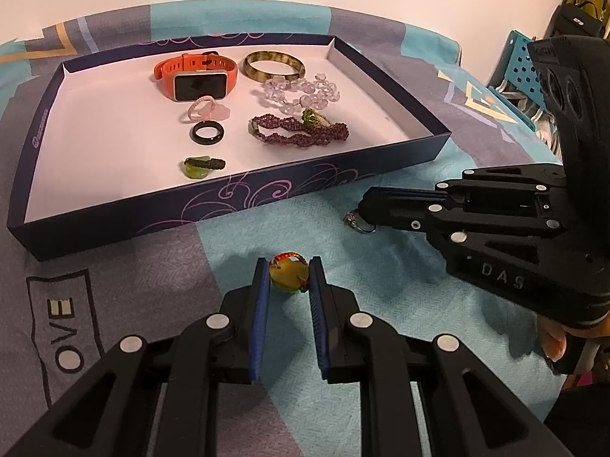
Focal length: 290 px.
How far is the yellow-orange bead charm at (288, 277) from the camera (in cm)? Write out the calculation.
Actual size ≈ 1.8 cm
Opposite edges: (288, 251), (288, 292)
Apparent size = 292 - 251 = 41 px
Depth = focal length × actual size / apparent size = 290 × 1.8 / 41 = 12.7 cm
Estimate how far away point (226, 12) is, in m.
0.30
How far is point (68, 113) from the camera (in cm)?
17.6
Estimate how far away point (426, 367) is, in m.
0.06
